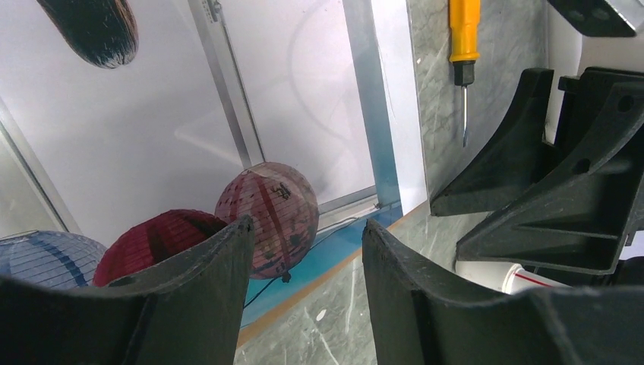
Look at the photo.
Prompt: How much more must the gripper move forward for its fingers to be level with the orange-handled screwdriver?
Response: approx. 0.124 m

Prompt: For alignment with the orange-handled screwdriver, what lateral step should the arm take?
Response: 0.099 m right

